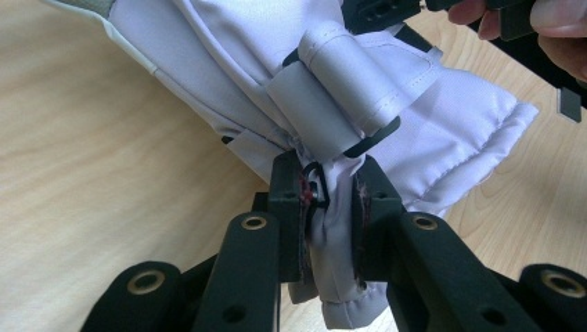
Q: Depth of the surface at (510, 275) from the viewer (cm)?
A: 19.5 centimeters
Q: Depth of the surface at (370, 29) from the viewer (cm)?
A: 10.9 centimeters
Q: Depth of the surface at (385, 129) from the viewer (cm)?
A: 8.5 centimeters
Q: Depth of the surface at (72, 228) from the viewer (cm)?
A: 15.3 centimeters
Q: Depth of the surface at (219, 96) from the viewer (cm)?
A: 10.5 centimeters
